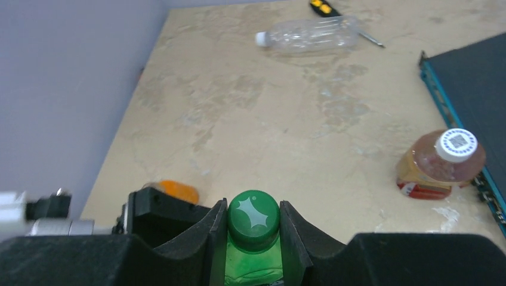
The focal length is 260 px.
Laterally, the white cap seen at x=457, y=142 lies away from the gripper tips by 20 centimetres right.
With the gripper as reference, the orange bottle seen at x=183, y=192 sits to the left.
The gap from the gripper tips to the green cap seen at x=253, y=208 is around 2 centimetres.
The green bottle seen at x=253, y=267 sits 3 centimetres from the gripper's fingertips.
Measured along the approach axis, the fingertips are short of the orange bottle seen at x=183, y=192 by 23 centimetres.
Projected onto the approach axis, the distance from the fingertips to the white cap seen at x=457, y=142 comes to 10 centimetres.
